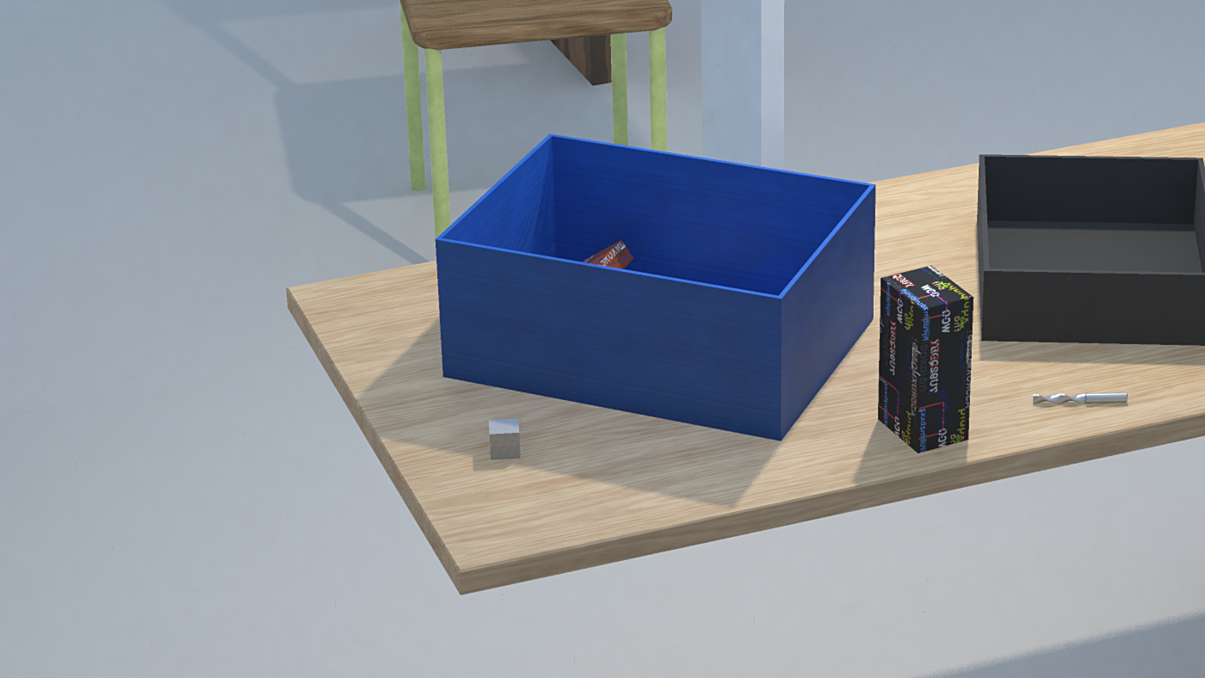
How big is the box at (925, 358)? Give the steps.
Real size ≈ 19.4 cm
Endpoints: (923, 451), (927, 267)
Apparent size = √((927 − 923)² + (451 − 267)²) = 184 px
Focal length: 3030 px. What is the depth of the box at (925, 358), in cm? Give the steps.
Distance = focal length × real size / apparent size = 3030 × 19.4 / 184 = 319.5 cm
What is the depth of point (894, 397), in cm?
320.2
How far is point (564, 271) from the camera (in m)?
3.230
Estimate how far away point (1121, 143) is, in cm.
386.9
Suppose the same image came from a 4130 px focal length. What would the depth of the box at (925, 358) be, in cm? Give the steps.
Distance = focal length × real size / apparent size = 4130 × 19.4 / 184 = 435.4 cm
